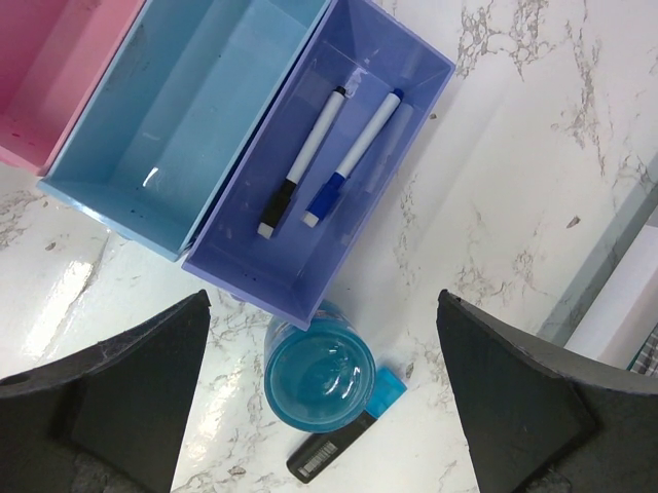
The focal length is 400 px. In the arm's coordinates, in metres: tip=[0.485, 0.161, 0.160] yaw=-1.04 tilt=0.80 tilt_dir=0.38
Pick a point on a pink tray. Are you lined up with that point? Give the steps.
Pink tray: at (58, 43)
Where the gripper would land, going straight down: (294, 263)
Gap right in the picture ≈ -0.146 m
Gap up in the picture ≈ 0.144 m
Picture right, in the arm's axes = (cos(yaw), sin(yaw)) = (cos(-1.04), sin(-1.04)) = (0.506, -0.862)
Picture up, in the arm's axes = (-sin(yaw), cos(yaw)) = (0.862, 0.506)
Move = gap right · picture right + gap up · picture up = -0.146 · (0.506, -0.862) + 0.144 · (0.862, 0.506) = (0.050, 0.199) m
Goal = tip + move = (0.485, 0.161) + (0.050, 0.199) = (0.535, 0.360) m
Distance to move = √(0.050² + 0.199²) = 0.205 m
Lined up (within 0.02 m)? 0.205 ≥ 0.02, so no
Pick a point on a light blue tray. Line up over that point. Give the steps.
Light blue tray: at (190, 82)
Where the gripper would land, going straight down: (294, 263)
Gap right in the picture ≈ -0.067 m
Gap up in the picture ≈ 0.123 m
Picture right, in the arm's axes = (cos(yaw), sin(yaw)) = (cos(-1.04), sin(-1.04)) = (0.506, -0.862)
Picture up, in the arm's axes = (-sin(yaw), cos(yaw)) = (0.862, 0.506)
Move = gap right · picture right + gap up · picture up = -0.067 · (0.506, -0.862) + 0.123 · (0.862, 0.506) = (0.072, 0.120) m
Goal = tip + move = (0.485, 0.161) + (0.072, 0.120) = (0.557, 0.281) m
Distance to move = √(0.072² + 0.120²) = 0.140 m
Lined up to begin with (within 0.02 m)? 0.140 ≥ 0.02, so no
